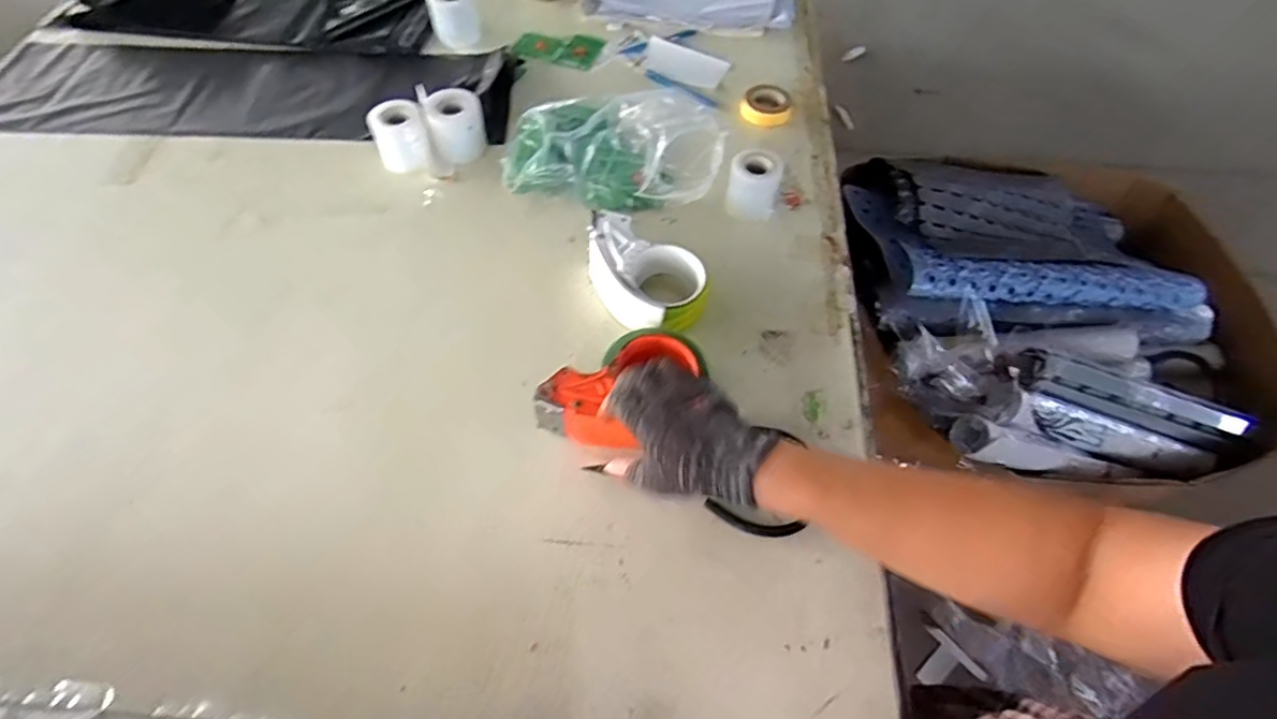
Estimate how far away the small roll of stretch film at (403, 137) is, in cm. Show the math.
Edges: (386, 100), (413, 173)
Physical span ~ 9.8 cm
Span in the image = sqrt((413 - 386)**2 + (173 - 100)**2) = 78 px
Focal length ~ 610 px
Depth = focal length * physical span / span in the image = 610 * 9.8 / 78 = 76.6 cm
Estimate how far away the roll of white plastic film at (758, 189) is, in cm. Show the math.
Edges: (755, 149), (754, 220)
Physical span ~ 8.8 cm
Span in the image = sqrt((755 - 754)**2 + (220 - 149)**2) = 71 px
Depth = focal length * physical span / span in the image = 610 * 8.8 / 71 = 75.6 cm
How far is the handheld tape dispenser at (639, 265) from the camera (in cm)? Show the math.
Edges: (628, 216), (629, 329)
Physical span ~ 12.6 cm
Span in the image = sqrt((629 - 628)**2 + (329 - 216)**2) = 113 px
Depth = focal length * physical span / span in the image = 610 * 12.6 / 113 = 68.0 cm
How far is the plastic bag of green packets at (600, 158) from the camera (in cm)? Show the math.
Edges: (501, 161), (727, 135)
Physical span ~ 28.6 cm
Span in the image = sqrt((727 - 501)**2 + (161 - 135)**2) = 227 px
Depth = focal length * physical span / span in the image = 610 * 28.6 / 227 = 76.9 cm
